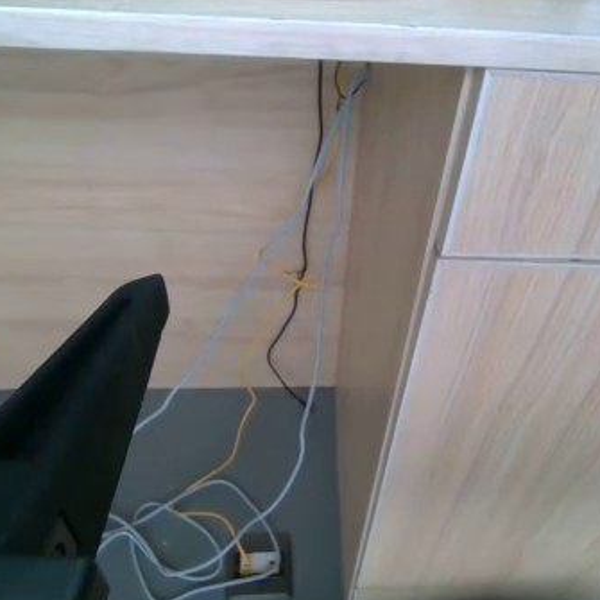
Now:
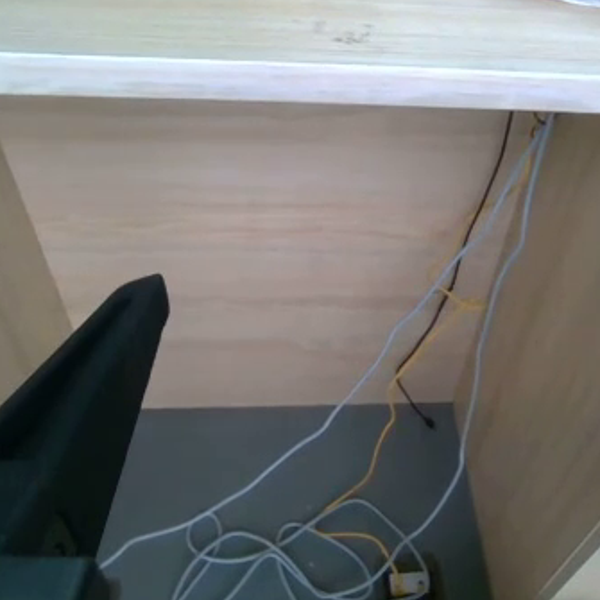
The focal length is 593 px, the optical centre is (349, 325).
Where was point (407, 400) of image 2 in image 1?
[279, 383]
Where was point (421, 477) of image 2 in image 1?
[289, 459]
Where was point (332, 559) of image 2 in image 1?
[186, 538]
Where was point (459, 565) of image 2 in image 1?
[313, 546]
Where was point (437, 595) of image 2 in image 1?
[286, 574]
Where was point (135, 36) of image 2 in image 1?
out of view
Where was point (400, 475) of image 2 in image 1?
[267, 457]
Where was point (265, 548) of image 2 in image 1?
[119, 527]
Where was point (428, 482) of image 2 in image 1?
[295, 464]
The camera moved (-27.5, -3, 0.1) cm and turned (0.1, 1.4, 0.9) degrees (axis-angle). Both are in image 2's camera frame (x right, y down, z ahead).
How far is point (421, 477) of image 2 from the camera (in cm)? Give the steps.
Same point in image 1: (289, 459)
Lens distortion: small
Without the rotation = (289, 459) rotated by (-0.1, -1.4, -0.9) degrees = (276, 461)
Parallax in x = 276 - 421 = -145 px
Pixels from centre = 276 - 349 = -73 px
Depth = (focal length * move right - pixels from centre * move ahead) / parallax = (593 * (-27.5) - (-73) * 0.1) / (-145) = (-16307.5 - (-7.3)) / (-145) = -16300.2 / (-145) = 112.4 cm
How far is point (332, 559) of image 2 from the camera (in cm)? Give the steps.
Same point in image 1: (186, 538)
Lens distortion: small
Without the rotation = (186, 538) rotated by (-0.1, -1.4, -0.9) degrees = (174, 543)
Parallax in x = 174 - 332 = -158 px
Pixels from centre = 174 - 349 = -175 px
Depth = (focal length * move right - pixels from centre * move ahead) / parallax = (593 * (-27.5) - (-175) * 0.1) / (-158) = (-16307.5 - (-17.5)) / (-158) = -16290 / (-158) = 103.1 cm
